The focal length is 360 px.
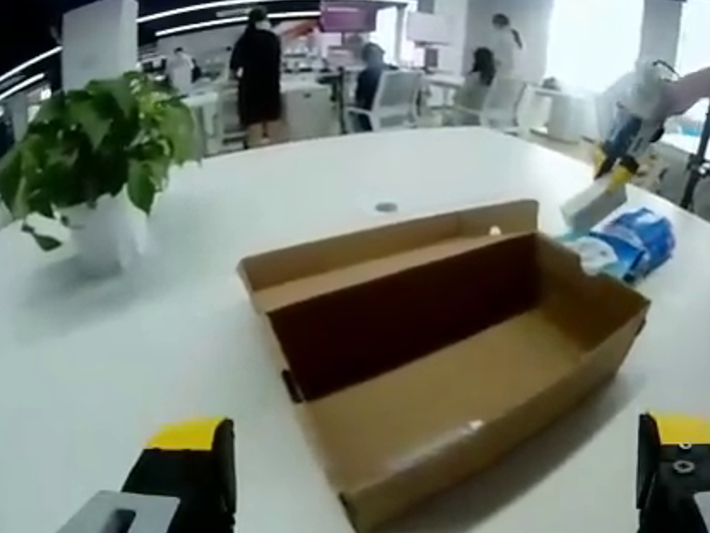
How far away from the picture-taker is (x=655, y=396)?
0.244 m

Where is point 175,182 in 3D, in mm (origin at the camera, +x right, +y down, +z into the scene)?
(-473, -207, 839)

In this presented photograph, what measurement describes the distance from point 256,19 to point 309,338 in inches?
114.04

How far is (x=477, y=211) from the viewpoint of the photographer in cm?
45.1

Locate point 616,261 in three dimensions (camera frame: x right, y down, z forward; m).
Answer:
(0.336, -0.006, 0.381)

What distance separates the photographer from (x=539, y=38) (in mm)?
4301

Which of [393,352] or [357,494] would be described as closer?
[357,494]

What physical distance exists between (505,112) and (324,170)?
308.8 cm

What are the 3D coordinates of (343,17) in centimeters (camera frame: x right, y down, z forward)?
(-22.9, -224.3, 275.9)

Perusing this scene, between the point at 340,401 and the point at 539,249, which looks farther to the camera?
the point at 539,249

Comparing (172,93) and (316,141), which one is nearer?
(172,93)

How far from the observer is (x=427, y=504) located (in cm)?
21.1

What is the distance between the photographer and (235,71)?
239.0 cm

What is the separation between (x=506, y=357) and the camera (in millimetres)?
320

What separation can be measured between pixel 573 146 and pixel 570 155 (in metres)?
0.494

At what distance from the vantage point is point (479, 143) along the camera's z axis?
1.031 meters

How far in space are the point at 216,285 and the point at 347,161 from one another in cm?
52.8

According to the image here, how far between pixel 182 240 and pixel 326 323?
39.7 cm

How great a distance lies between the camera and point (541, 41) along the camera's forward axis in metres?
4.301

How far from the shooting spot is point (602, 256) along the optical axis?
0.394 m

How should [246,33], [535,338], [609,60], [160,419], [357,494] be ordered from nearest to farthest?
1. [357,494]
2. [160,419]
3. [535,338]
4. [246,33]
5. [609,60]

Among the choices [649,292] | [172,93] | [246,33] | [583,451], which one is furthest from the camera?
[246,33]

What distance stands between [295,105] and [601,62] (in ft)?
13.807
